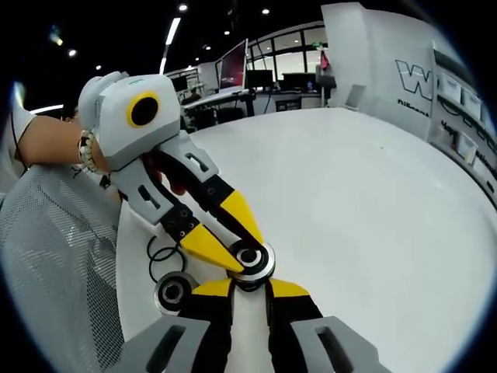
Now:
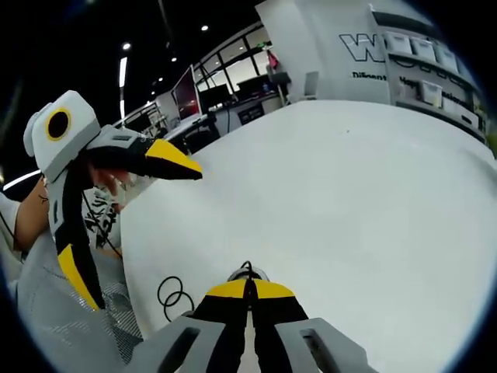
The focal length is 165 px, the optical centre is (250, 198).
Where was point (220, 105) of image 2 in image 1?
[260, 88]
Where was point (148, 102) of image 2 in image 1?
[190, 66]
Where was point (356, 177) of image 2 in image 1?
[380, 193]
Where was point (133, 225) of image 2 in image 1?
hidden
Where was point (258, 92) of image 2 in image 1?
[301, 87]
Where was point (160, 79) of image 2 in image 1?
[207, 48]
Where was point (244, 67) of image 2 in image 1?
[293, 61]
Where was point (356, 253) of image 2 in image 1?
[365, 264]
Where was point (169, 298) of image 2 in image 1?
[159, 252]
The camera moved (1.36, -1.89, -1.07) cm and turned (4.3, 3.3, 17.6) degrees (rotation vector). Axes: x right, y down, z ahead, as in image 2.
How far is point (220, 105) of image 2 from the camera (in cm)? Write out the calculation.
Match in image 1: (260, 88)
Lens distortion: too large to triangulate
Depth ≈ 232.2 cm
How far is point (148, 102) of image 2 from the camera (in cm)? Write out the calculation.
Match in image 1: (190, 66)
Lens distortion: too large to triangulate
Depth ≈ 371.1 cm
